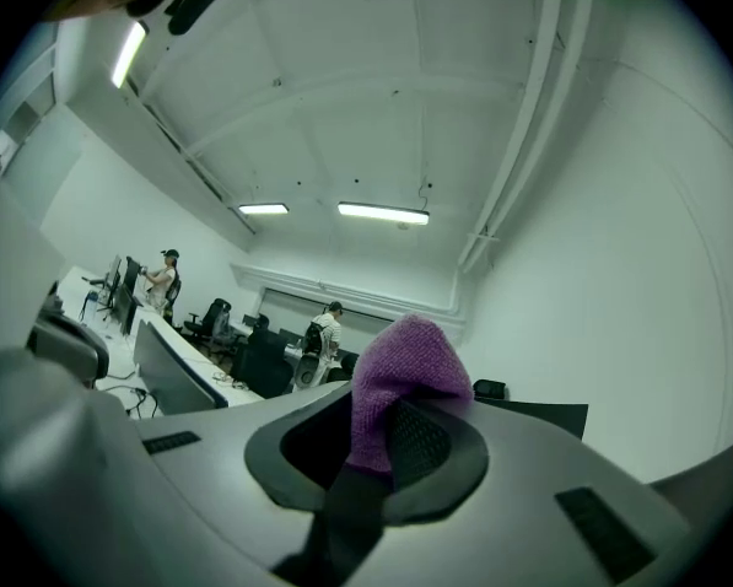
From where the picture was taken, the point at [511, 275] is about 1.9m away.
From the lens, the point at [504, 321] is about 1.9m away.
From the look of it, the point at [519, 249] is 1.7m from the camera.
Seen from the camera, the point at [485, 190] lies at a depth of 2.0m.
From the look of it, the point at [213, 238] is 3.7m from the camera.
Of the point at [222, 350] and the point at [241, 283], the shallower in depth is the point at [222, 350].
